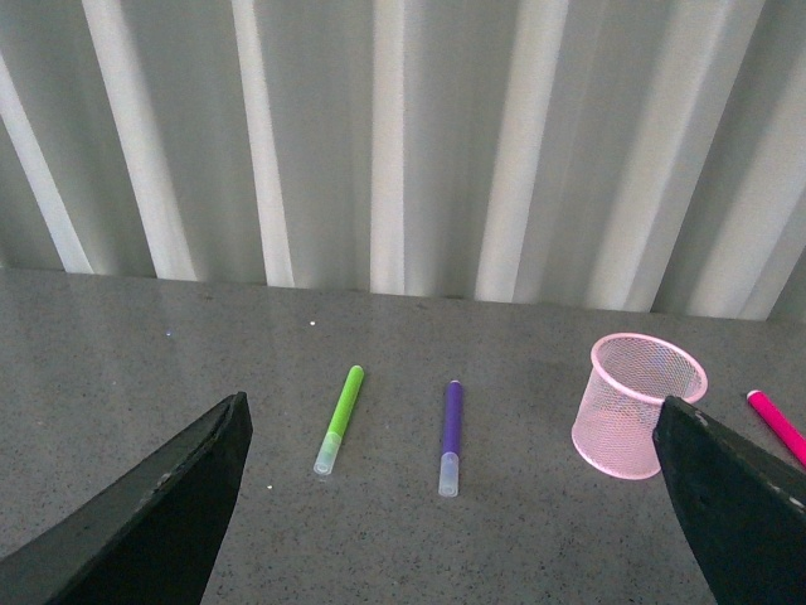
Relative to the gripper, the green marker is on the left.
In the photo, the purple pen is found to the right of the gripper.
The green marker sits 44.4 cm from the camera.
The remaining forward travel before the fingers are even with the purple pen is 22.9 cm.
